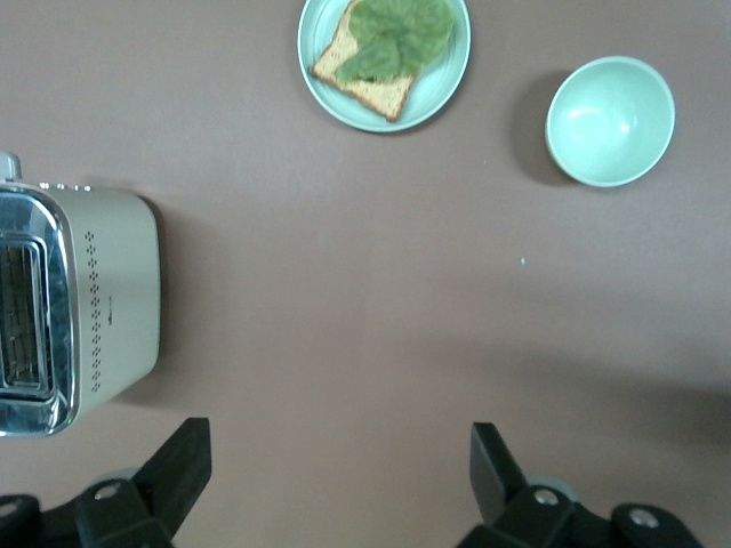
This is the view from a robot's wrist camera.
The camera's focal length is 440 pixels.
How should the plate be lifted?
Grip it by the rim and keep it level so the food doesn't slide off.

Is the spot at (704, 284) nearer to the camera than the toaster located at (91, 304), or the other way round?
The toaster located at (91, 304).

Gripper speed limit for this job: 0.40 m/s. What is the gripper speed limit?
The gripper speed limit is 0.40 m/s.

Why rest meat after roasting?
To help it keep its juices

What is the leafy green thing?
Lettuce

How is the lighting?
Somewhat dim, with soft shadows

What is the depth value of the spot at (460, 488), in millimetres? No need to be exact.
611 millimeters.

